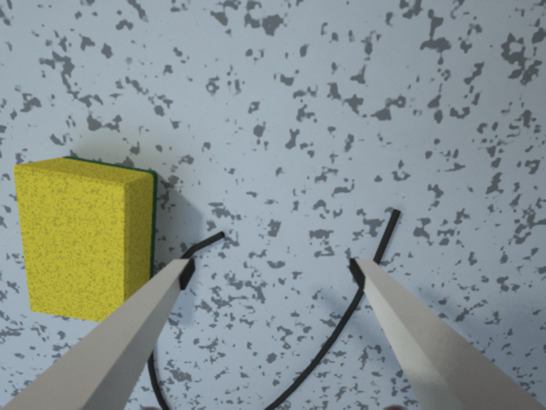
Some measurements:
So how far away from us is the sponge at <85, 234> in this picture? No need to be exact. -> 16 centimeters.
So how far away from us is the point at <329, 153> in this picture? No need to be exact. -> 18 centimeters.
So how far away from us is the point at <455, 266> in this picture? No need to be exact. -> 21 centimeters.
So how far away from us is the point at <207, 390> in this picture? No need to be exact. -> 25 centimeters.
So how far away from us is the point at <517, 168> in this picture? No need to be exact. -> 18 centimeters.
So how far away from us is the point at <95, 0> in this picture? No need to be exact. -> 16 centimeters.
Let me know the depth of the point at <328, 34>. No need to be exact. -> 16 centimeters.
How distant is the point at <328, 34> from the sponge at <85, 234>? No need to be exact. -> 19 centimeters.
